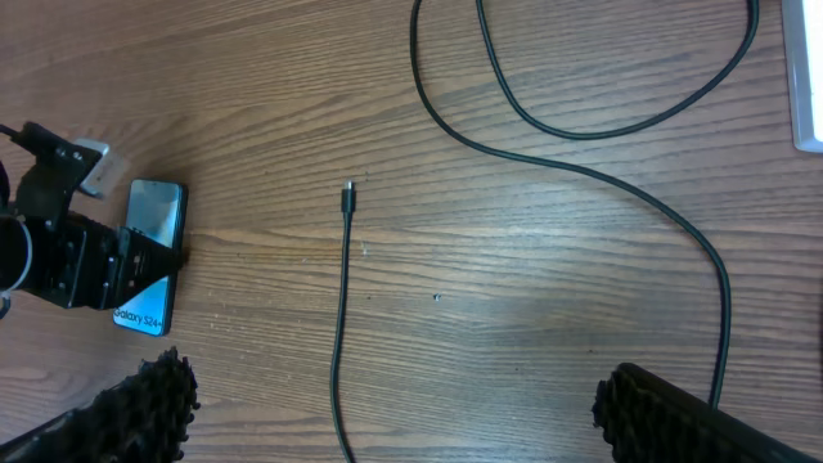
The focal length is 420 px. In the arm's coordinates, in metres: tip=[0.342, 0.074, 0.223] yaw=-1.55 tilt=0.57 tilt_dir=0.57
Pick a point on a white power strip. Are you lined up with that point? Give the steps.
White power strip: at (799, 46)
Where the gripper would land: (505, 291)
Gap right in the image: about 0.176 m
Gap up in the image: about 0.156 m
Image right, in the arm's axes = (cos(yaw), sin(yaw)) = (cos(-1.55), sin(-1.55)) = (0.021, -1.000)
Image up, in the arm's axes = (-sin(yaw), cos(yaw)) = (1.000, 0.021)
Move = gap right * image right + gap up * image up = 0.176 * (0.021, -1.000) + 0.156 * (1.000, 0.021) = (0.160, -0.173) m
Goal = tip + move = (0.342, 0.074) + (0.160, -0.173) = (0.502, -0.099) m
Distance to move = sqrt(0.160^2 + (-0.173)^2) = 0.236 m
Lined up (within 0.02 m)? 0.236 >= 0.02, so no
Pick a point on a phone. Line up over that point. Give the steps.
Phone: at (156, 217)
Where the gripper would land: (505, 291)
Gap right in the image: about -0.348 m
Gap up in the image: about 0.060 m
Image right, in the arm's axes = (cos(yaw), sin(yaw)) = (cos(-1.55), sin(-1.55)) = (0.021, -1.000)
Image up, in the arm's axes = (-sin(yaw), cos(yaw)) = (1.000, 0.021)
Move = gap right * image right + gap up * image up = -0.348 * (0.021, -1.000) + 0.060 * (1.000, 0.021) = (0.053, 0.349) m
Goal = tip + move = (0.342, 0.074) + (0.053, 0.349) = (0.395, 0.423) m
Distance to move = sqrt(0.053^2 + 0.349^2) = 0.353 m
Already lined up (within 0.02 m)? 0.353 >= 0.02, so no
